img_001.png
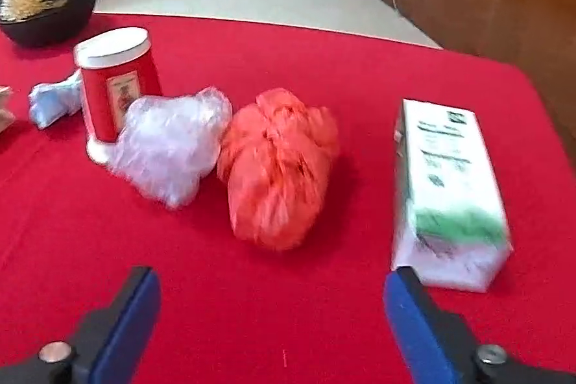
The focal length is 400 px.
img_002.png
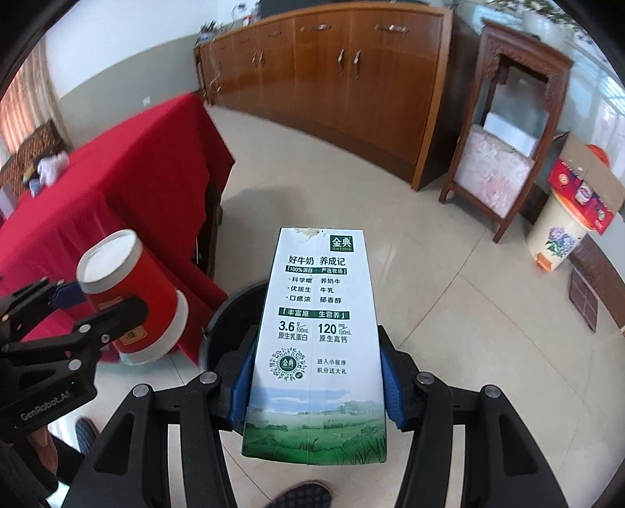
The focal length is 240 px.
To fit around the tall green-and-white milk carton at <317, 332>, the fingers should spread 5 centimeters.
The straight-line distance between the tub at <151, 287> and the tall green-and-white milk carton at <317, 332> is 11 centimeters.
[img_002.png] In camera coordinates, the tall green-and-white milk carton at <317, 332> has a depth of 10 centimeters.
